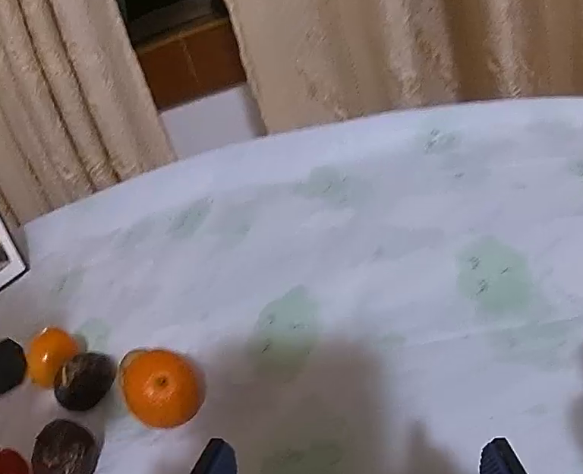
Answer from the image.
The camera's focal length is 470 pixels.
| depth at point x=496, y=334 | 20.8 centimeters |
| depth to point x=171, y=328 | 29.4 centimeters |
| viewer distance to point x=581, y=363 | 17.5 centimeters |
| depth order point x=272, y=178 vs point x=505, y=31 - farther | point x=505, y=31 |
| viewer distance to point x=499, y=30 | 53.1 centimeters |
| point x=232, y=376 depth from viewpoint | 23.8 centimeters |
